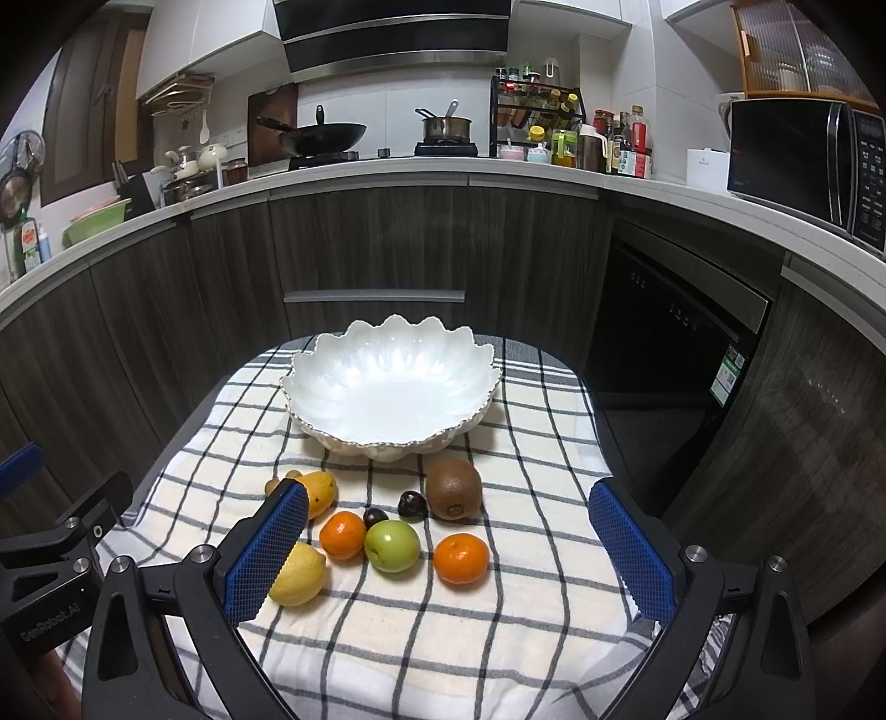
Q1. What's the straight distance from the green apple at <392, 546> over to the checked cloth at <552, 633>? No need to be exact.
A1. 16 cm

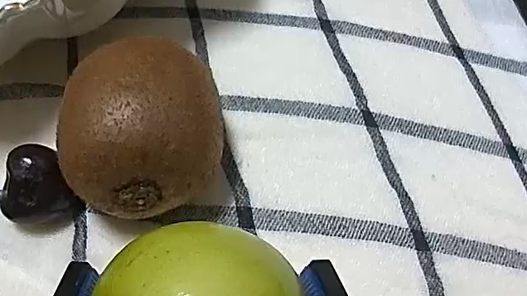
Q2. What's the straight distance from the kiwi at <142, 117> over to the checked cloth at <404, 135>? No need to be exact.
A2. 10 cm

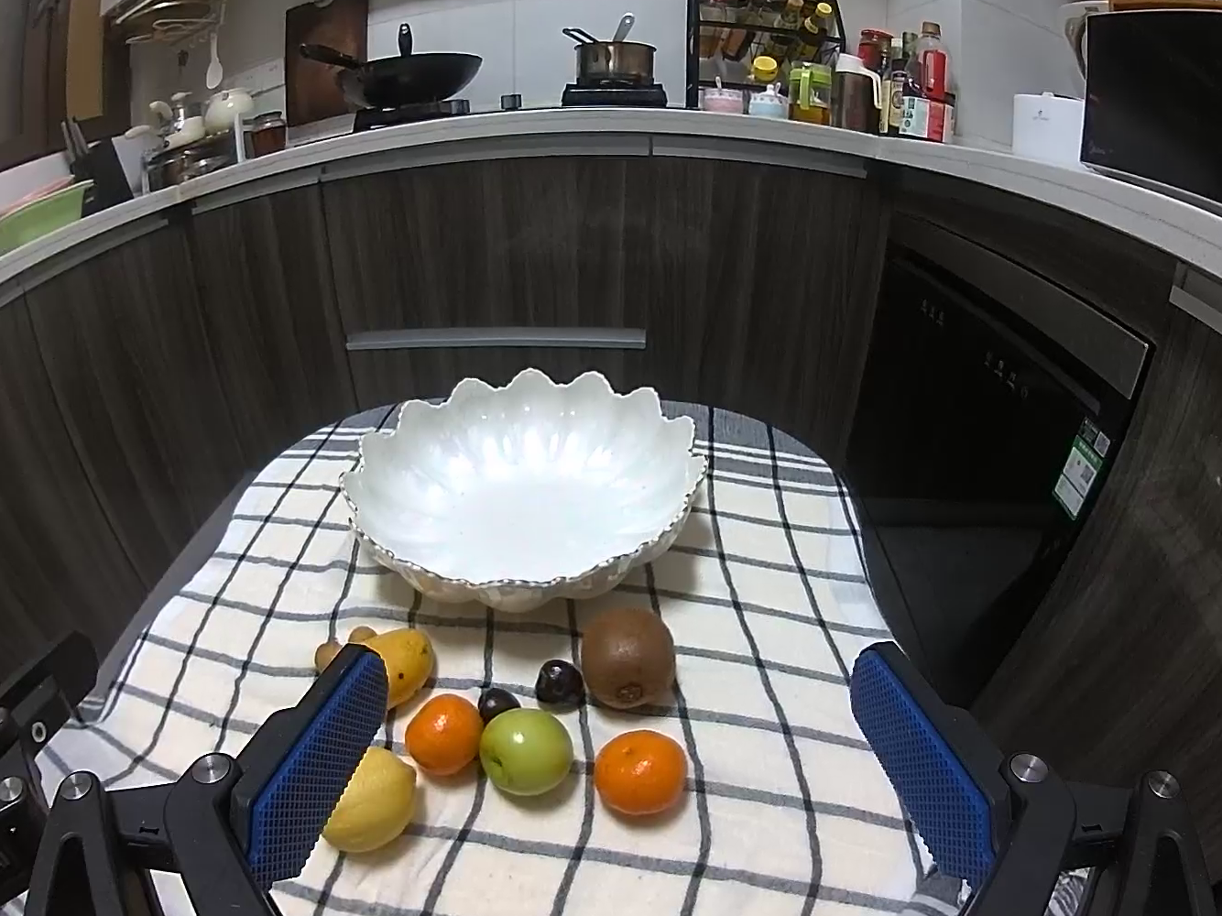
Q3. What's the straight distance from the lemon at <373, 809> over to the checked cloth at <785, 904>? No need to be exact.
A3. 21 cm

